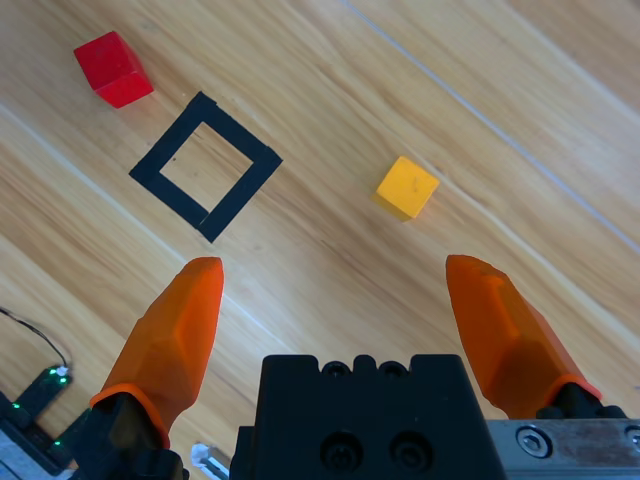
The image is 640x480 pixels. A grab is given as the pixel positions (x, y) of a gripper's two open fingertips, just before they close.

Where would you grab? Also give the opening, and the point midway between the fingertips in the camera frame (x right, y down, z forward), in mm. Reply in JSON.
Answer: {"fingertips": [[371, 173], [427, 211]], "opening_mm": 62, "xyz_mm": [73, -51, 360]}

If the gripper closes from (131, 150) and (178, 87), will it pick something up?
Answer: No

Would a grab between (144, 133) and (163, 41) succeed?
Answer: No

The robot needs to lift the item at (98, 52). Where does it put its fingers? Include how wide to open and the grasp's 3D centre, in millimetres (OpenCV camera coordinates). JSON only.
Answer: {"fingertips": [[91, 92], [152, 62]], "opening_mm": 62, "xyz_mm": [-181, -157, 355]}

